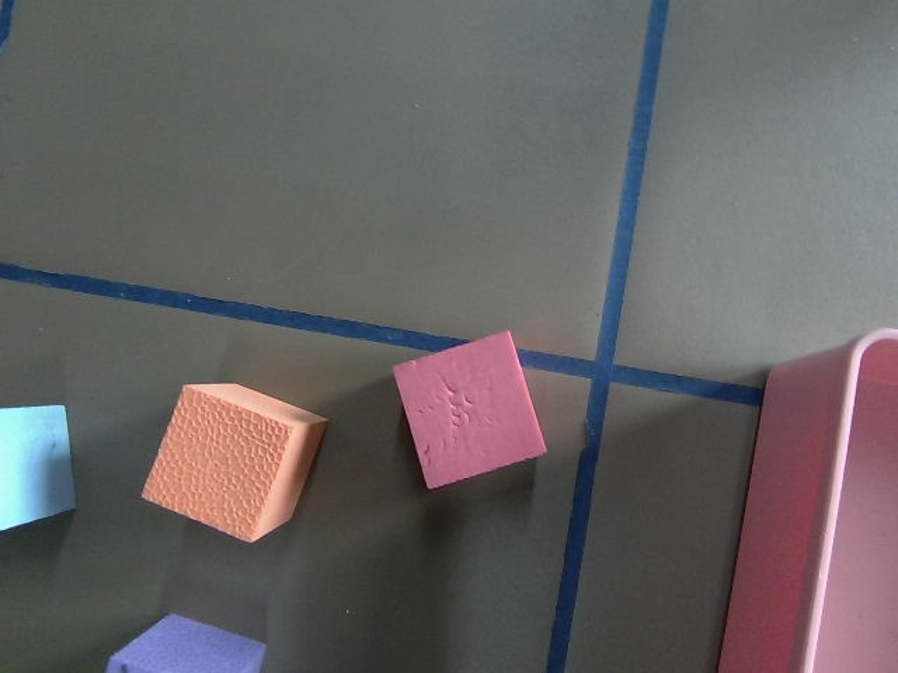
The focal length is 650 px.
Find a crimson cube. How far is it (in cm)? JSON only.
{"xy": [467, 428], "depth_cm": 31.0}
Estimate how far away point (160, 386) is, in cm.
38.4
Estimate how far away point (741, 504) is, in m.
0.352
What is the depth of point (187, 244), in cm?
38.8
